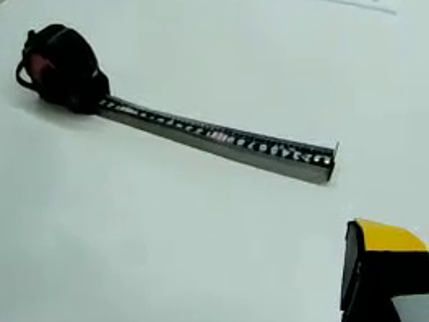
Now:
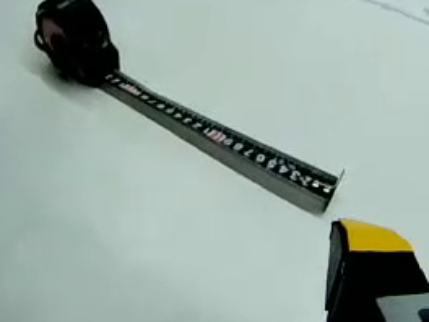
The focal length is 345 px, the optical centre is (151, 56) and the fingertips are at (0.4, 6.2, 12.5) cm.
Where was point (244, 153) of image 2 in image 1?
[247, 146]
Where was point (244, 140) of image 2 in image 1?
[245, 136]
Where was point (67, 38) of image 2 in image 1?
[58, 70]
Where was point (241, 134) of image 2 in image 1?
[240, 131]
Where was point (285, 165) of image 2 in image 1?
[285, 148]
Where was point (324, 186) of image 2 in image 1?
[324, 158]
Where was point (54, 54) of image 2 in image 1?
[43, 89]
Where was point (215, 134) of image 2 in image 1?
[217, 135]
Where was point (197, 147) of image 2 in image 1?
[201, 149]
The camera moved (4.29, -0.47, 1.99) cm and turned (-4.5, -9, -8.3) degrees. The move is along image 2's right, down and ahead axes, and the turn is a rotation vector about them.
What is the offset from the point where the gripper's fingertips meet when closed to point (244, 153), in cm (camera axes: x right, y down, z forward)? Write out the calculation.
In image 1: (247, 146)
Lens distortion: small
Without the rotation = (247, 146) rotated by (4.5, 9, 8.3) degrees = (293, 139)
Parallax in x = 293 - 244 = 49 px
Pixels from centre = 293 - 151 = 142 px
Depth = (focal length * move right - pixels from centre * move ahead) / parallax = (345 * 4.29 - 142 * 1.99) / 49 = (1480.05 - 282.58) / 49 = 1197.47 / 49 = 24.4 cm
Right of the camera ~ 7.0 cm
Down from the camera ~ 7.3 cm
Offset = (right, down, depth) - fingertips = (7.0, 7.3, 24.4) - (0.4, 6.2, 12.5) = (6.6, 1.1, 11.9) cm
Between the fingers? no
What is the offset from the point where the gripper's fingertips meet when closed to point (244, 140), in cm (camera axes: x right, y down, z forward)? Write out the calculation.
In image 1: (245, 136)
Lens distortion: small
Without the rotation = (245, 136) rotated by (4.5, 9, 8.3) degrees = (293, 129)
Parallax in x = 293 - 244 = 49 px
Pixels from centre = 293 - 151 = 142 px
Depth = (focal length * move right - pixels from centre * move ahead) / parallax = (345 * 4.29 - 142 * 1.99) / 49 = (1480.05 - 282.58) / 49 = 1197.47 / 49 = 24.4 cm
Right of the camera ~ 6.9 cm
Down from the camera ~ 6.3 cm
Offset = (right, down, depth) - fingertips = (6.9, 6.3, 24.4) - (0.4, 6.2, 12.5) = (6.5, 0.1, 11.9) cm
Between the fingers? no
